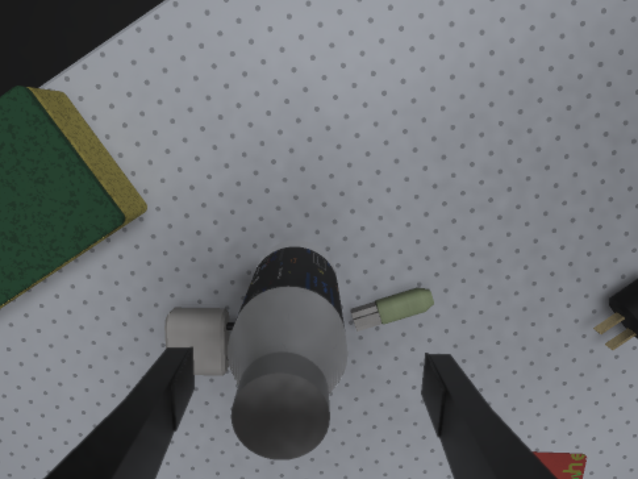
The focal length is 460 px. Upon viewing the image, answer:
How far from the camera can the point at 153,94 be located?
9.43 inches

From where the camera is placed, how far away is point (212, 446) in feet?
0.956

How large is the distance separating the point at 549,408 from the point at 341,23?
0.841 feet

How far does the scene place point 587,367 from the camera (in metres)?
0.281

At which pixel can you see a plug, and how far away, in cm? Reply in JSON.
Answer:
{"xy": [392, 308], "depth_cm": 25.8}

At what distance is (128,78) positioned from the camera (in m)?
0.238

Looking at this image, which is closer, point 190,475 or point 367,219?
point 367,219

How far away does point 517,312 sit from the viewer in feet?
0.892

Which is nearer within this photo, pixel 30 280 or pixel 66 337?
pixel 30 280

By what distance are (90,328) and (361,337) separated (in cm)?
15.9

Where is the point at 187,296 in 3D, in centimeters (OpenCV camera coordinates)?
(-7.6, 3.3, 26.7)

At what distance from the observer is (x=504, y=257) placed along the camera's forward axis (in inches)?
10.37

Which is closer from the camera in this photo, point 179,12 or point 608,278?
point 179,12

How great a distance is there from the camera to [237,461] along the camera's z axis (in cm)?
29.4

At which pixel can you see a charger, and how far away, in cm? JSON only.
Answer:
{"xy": [203, 336], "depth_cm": 25.1}

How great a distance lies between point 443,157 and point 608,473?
0.233 meters

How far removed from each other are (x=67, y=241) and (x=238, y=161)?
0.092 m

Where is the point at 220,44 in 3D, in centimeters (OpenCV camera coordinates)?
(-5.0, -9.9, 23.4)

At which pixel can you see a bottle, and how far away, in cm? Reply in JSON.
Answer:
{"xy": [287, 352], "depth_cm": 15.2}

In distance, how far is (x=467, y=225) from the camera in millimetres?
259

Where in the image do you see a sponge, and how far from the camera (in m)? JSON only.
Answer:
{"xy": [42, 192], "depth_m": 0.214}
